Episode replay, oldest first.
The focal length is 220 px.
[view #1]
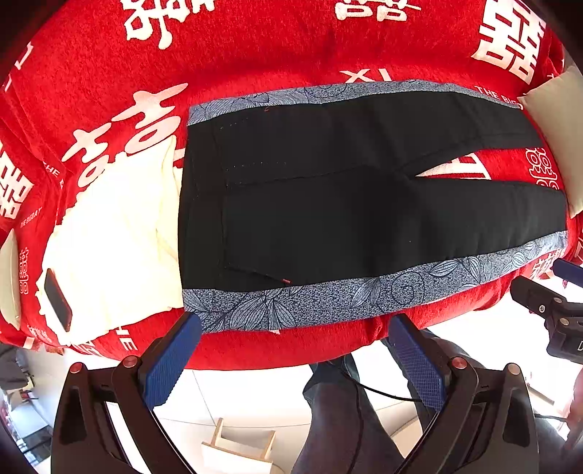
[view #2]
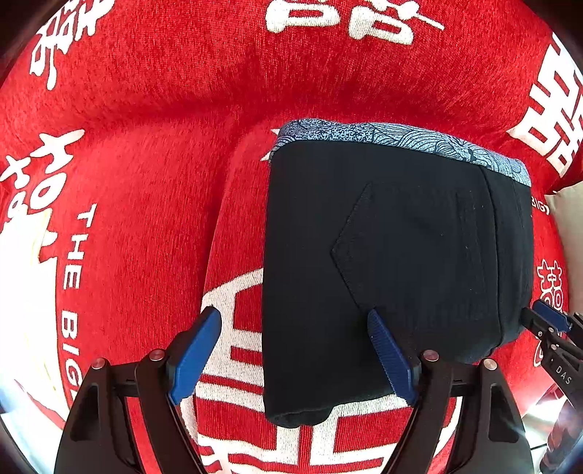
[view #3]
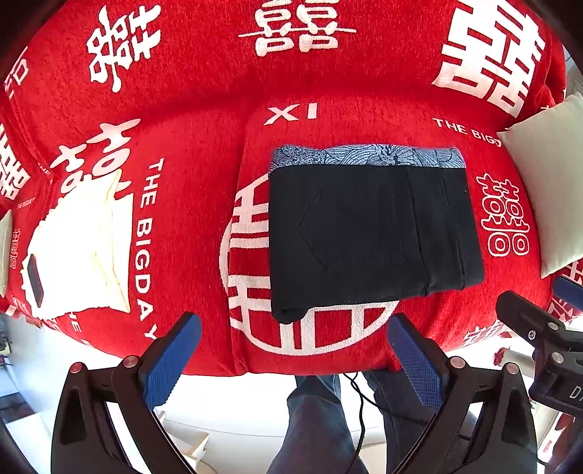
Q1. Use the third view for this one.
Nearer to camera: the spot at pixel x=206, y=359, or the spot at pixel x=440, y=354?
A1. Looks like the spot at pixel x=440, y=354.

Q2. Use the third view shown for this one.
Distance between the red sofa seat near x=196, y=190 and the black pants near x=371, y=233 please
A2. Best guess: 269 mm.

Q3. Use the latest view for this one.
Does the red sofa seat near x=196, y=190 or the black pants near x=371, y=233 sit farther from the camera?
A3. The farther one is the red sofa seat.

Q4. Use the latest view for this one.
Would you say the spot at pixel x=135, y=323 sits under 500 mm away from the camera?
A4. yep

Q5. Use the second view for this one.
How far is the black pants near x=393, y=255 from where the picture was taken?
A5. About 120 mm from the camera.

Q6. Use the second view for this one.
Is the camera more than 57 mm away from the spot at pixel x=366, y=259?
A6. yep

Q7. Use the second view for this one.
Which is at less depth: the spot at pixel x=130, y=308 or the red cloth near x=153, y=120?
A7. Looks like the spot at pixel x=130, y=308.

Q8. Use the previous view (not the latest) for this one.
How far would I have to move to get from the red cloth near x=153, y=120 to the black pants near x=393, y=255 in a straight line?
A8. About 293 mm, straight-line.

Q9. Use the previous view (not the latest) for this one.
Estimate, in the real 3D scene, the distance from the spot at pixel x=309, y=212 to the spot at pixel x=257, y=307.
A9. Estimated: 88 mm.

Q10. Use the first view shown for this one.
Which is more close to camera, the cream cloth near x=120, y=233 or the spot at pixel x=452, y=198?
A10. The spot at pixel x=452, y=198 is the nearer one.

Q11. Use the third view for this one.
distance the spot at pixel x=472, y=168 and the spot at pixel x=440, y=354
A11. Straight line: 418 mm.

